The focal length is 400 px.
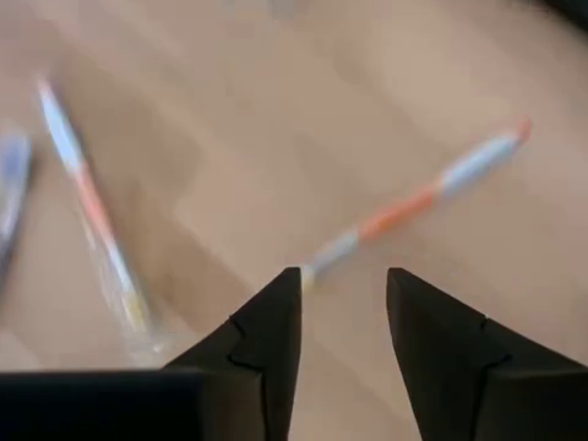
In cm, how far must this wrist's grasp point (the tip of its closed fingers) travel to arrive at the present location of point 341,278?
14.1

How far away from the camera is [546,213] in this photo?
0.23m

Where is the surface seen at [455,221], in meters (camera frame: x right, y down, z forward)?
(0.097, 0.000, 0.236)

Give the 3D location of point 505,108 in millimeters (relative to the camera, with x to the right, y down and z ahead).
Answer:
(126, -67, 230)

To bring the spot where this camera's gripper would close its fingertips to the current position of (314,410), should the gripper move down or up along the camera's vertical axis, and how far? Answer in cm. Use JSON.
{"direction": "down", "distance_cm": 10.2}

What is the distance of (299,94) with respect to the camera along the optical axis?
252 mm

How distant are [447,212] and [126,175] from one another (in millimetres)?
211

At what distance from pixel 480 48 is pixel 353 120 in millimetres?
87

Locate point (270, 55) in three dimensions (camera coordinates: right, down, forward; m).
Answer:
(-0.015, -0.106, 0.256)

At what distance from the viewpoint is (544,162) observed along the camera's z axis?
226mm

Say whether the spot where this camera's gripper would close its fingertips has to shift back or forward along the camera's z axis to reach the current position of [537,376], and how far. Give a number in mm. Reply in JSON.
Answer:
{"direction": "back", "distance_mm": 58}

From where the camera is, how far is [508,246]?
23.0cm

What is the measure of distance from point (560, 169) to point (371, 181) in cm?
11.0

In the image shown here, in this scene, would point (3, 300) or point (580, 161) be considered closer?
point (580, 161)

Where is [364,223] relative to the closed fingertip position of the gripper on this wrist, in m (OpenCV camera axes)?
(0.028, -0.016, 0.136)

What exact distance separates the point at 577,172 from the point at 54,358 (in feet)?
1.18

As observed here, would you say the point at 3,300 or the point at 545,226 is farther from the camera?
the point at 3,300

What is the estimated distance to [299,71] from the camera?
0.828 feet

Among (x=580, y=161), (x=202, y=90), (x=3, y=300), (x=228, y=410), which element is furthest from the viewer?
(x=3, y=300)

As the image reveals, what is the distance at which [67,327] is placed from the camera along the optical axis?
0.28 meters

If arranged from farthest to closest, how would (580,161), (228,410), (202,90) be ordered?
(202,90)
(580,161)
(228,410)

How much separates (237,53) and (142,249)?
144 millimetres

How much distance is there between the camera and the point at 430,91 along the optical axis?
0.24m

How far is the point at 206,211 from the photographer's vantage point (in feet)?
0.86

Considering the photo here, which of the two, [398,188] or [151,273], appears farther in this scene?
[151,273]

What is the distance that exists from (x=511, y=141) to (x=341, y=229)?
0.11 m

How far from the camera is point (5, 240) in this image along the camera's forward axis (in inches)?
11.39
